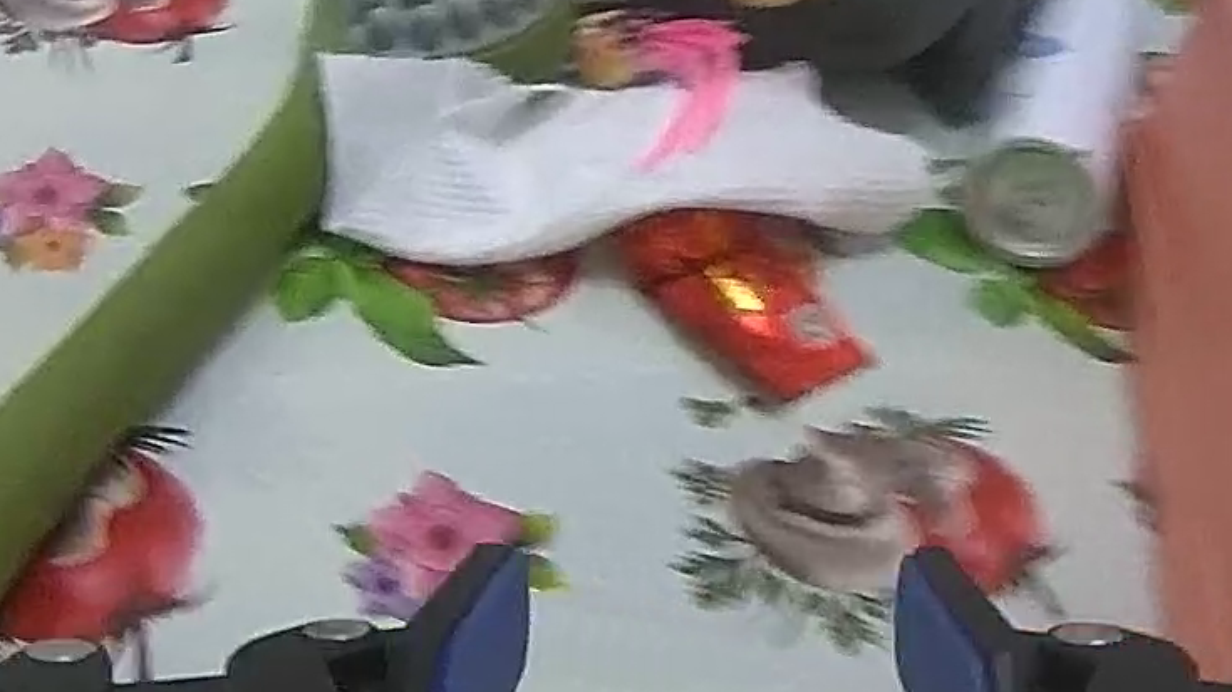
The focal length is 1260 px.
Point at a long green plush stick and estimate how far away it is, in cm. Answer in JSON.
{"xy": [49, 406], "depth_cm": 29.3}
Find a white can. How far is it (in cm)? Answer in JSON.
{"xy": [1055, 171], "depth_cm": 47.7}
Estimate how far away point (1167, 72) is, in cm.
51.3
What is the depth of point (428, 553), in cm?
32.5
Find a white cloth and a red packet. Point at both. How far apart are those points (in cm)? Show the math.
White cloth: pixel (619, 171), depth ≈ 42.1 cm
Red packet: pixel (753, 305), depth ≈ 43.0 cm
Offset across the image ≈ 6.4 cm
Depth offset = 43.0 - 42.1 = 0.9 cm
Straight-line distance = √(offset across the image² + depth offset²) = √(6.4² + 0.9²) = 6.5 cm
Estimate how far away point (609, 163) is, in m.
0.425
